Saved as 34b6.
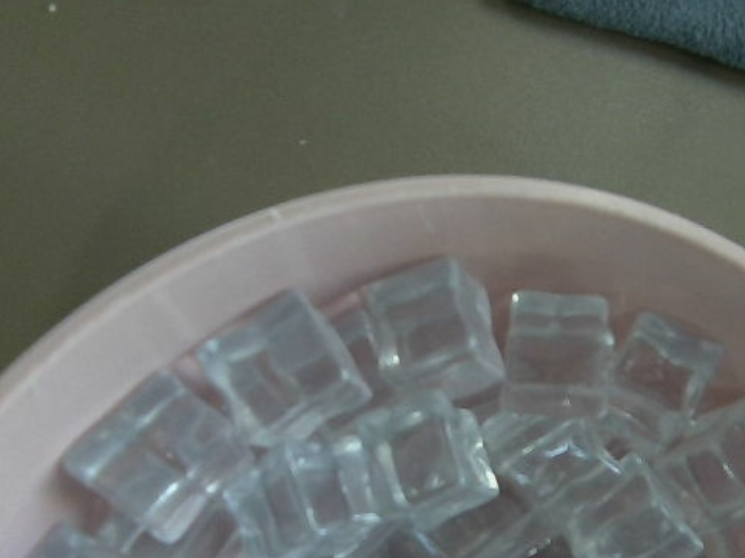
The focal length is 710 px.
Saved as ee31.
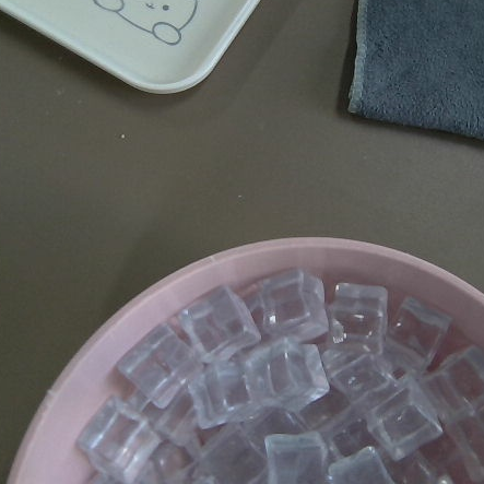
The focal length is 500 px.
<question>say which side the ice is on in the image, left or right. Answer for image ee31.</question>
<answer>Left</answer>
